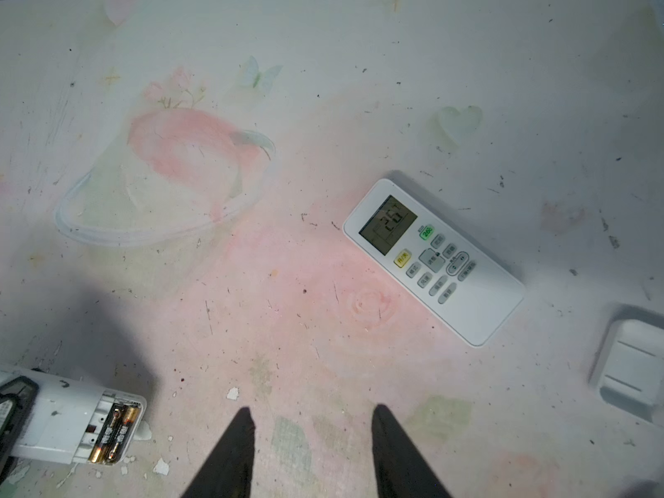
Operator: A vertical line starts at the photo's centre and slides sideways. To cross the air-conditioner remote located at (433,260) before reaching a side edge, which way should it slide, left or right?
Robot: right
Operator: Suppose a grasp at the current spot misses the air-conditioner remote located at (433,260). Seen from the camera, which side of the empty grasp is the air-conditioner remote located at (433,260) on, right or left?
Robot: right
